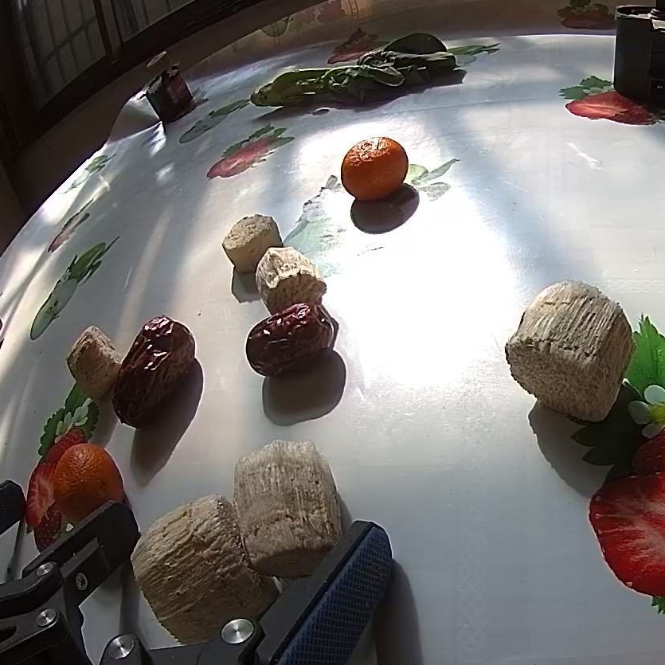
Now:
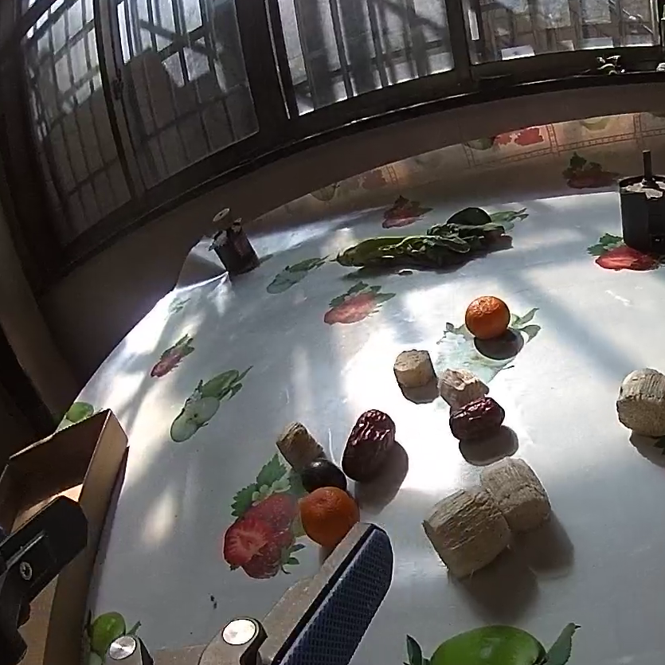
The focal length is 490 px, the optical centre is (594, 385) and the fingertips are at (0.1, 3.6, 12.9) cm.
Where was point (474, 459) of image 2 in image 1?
[276, 411]
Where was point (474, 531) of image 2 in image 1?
[190, 596]
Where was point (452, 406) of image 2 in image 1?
[264, 313]
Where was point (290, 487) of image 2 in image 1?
[87, 419]
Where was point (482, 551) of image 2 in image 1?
[209, 628]
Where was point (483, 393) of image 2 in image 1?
[312, 293]
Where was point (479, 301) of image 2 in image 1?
[364, 143]
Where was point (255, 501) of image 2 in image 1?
[57, 436]
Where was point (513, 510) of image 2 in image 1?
[261, 560]
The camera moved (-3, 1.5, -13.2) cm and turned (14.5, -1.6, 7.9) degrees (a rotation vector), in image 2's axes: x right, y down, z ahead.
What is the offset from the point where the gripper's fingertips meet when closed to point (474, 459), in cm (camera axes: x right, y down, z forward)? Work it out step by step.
Match in image 1: (276, 411)
Lens distortion: too large to triangulate
Depth by eye ≈ 26.0 cm
Right of the camera ≈ -6.6 cm
Down from the camera ≈ 4.1 cm
From the fingertips = (right, down, depth) − fingertips = (-6.6, 4.1, 26.0) − (0.1, 3.6, 12.9) = (-6.7, 0.5, 13.1) cm
Between the fingers? no
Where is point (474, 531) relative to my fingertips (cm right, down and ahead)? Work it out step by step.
Match in image 1: (190, 596)
Lens distortion: too large to triangulate
Depth by eye ≈ 19.1 cm
Right of the camera ≈ -4.9 cm
Down from the camera ≈ 6.0 cm
From the fingertips = (right, down, depth) − fingertips = (-4.9, 6.0, 19.1) − (0.1, 3.6, 12.9) = (-5.0, 2.4, 6.2) cm
Between the fingers? no
